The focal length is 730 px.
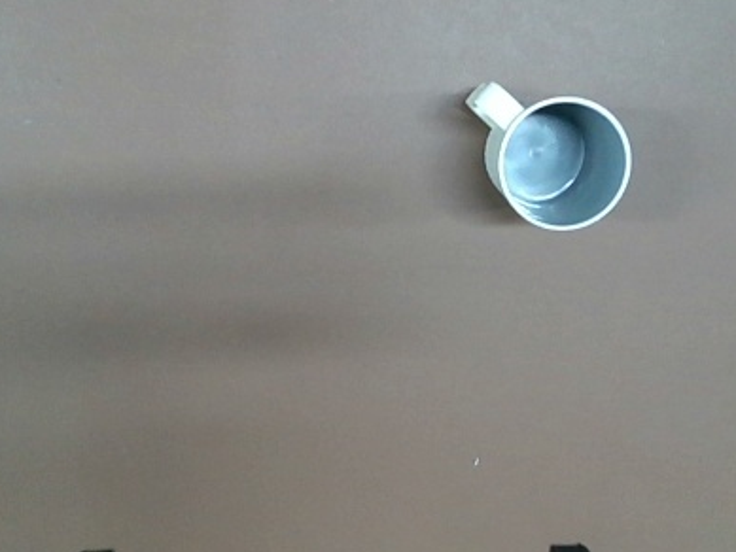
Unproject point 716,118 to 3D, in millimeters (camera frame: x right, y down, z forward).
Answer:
(255, -116, 530)

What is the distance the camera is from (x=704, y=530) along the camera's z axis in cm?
61.0

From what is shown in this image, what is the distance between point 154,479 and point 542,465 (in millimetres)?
325

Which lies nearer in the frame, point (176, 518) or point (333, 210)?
point (333, 210)

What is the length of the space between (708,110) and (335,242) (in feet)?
0.95

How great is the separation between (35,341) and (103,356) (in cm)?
5.6

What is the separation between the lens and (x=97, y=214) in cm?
56.3

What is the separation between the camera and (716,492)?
60.0 centimetres

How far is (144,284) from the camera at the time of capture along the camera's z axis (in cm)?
57.5

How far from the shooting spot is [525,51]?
52.5 cm

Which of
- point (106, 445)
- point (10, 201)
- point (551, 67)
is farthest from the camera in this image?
point (106, 445)

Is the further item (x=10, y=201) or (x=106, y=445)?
(x=106, y=445)

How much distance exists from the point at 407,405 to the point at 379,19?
0.30 metres

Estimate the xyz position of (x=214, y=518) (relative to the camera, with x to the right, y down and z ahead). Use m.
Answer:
(-0.131, 0.208, 0.623)

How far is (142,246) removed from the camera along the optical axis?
1.865 feet

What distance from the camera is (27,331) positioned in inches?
23.17

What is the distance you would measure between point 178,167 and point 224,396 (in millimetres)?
186

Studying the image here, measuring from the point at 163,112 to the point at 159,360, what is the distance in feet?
0.64

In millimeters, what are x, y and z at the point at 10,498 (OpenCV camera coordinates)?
(-306, 190, 625)

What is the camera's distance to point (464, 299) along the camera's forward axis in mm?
569

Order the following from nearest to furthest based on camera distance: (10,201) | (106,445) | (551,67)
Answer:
(551,67) < (10,201) < (106,445)

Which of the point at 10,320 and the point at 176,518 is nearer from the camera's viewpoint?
the point at 10,320

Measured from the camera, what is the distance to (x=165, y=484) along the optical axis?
0.62 m
